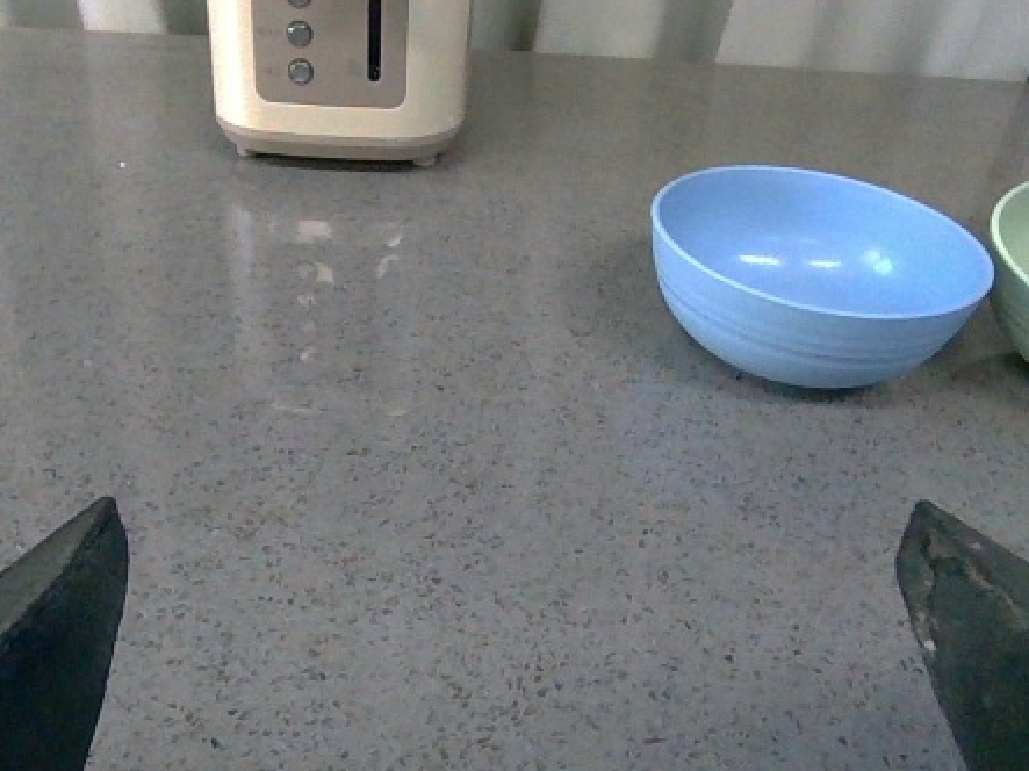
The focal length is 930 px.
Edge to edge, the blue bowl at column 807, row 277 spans 11.7 cm.
